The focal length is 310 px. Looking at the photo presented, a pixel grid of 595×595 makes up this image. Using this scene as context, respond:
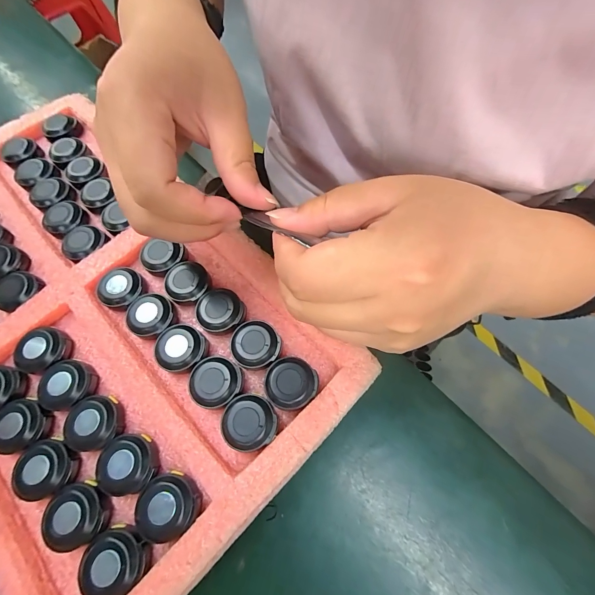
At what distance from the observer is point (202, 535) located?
153 mm

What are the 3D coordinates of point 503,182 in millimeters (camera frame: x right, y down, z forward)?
(114, -64, 170)

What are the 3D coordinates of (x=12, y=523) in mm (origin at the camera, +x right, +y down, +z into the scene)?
(-149, 118, 169)

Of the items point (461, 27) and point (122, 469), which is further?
point (122, 469)

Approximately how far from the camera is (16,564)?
0.157 meters

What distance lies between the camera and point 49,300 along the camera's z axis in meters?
0.214

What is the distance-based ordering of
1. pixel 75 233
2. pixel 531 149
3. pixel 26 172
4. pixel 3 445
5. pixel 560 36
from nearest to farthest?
1. pixel 560 36
2. pixel 531 149
3. pixel 3 445
4. pixel 75 233
5. pixel 26 172

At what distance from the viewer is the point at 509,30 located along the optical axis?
132 mm

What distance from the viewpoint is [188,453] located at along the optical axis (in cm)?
16.9

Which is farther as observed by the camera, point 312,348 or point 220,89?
point 312,348

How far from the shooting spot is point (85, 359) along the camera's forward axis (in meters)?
0.208

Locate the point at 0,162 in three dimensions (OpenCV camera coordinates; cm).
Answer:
(-25.5, -11.6, 27.6)

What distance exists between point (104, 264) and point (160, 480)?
146 mm

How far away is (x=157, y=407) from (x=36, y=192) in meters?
0.206

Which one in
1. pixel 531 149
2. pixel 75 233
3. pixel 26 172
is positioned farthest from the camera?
pixel 26 172

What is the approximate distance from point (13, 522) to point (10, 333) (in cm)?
10.8

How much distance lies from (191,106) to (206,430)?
0.557 ft

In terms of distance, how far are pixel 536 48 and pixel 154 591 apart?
29.4cm

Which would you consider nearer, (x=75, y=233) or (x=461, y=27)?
(x=461, y=27)

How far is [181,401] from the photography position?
0.190 metres

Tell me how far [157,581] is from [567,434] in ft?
3.383

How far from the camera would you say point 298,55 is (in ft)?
0.626

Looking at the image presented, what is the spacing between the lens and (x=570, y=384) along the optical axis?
854 mm
